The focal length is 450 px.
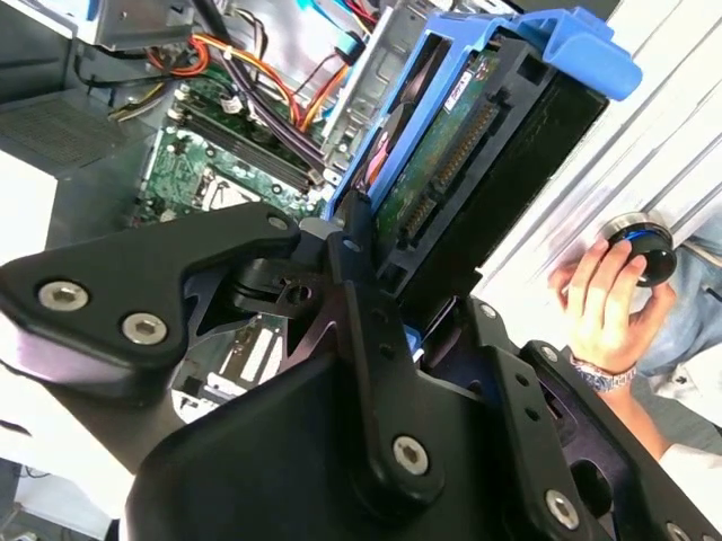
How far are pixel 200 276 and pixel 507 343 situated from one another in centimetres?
7.8

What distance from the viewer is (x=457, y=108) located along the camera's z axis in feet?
0.395

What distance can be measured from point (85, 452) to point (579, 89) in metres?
0.116

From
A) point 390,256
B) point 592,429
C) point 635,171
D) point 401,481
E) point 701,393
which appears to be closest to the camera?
point 401,481

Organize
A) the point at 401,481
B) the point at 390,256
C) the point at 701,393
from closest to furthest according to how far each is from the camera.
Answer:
the point at 401,481, the point at 390,256, the point at 701,393

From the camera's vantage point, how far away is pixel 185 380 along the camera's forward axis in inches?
16.33

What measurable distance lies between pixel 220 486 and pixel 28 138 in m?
0.394

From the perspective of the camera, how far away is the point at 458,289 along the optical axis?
5.00 inches

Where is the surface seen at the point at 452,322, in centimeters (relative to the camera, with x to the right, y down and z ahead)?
(2.7, 1.6, 12.9)

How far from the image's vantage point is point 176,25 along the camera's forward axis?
0.361 meters

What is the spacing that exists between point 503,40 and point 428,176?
3.8 cm

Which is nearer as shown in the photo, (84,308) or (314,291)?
(84,308)

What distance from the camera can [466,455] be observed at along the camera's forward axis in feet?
0.256

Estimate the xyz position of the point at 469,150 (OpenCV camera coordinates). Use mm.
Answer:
(27, -29, 110)

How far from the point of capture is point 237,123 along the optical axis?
409mm

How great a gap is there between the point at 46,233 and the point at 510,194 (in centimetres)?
36.9

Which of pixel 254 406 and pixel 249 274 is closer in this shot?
pixel 254 406

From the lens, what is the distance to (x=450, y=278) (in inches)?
4.93

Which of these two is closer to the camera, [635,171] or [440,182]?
[440,182]

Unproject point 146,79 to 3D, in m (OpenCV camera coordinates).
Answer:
(-0.196, -0.172, 0.404)

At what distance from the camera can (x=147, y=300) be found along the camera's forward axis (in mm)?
72

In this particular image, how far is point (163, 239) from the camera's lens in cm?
8.7

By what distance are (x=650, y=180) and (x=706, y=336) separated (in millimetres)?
464
